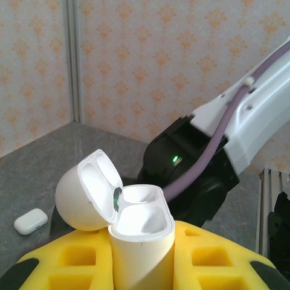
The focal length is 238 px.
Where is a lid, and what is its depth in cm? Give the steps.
Pixel: (87, 190)
Edges: (70, 168), (112, 223)
Apparent size = √((112 - 70)² + (223 - 168)²) = 69 px
Actual size ≈ 2.0 cm
Distance = focal length × actual size / apparent size = 238 × 2.0 / 69 = 6.9 cm
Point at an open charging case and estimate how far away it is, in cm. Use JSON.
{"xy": [139, 232], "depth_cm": 7.2}
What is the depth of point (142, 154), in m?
0.768
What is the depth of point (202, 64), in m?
0.705
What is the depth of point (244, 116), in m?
0.200
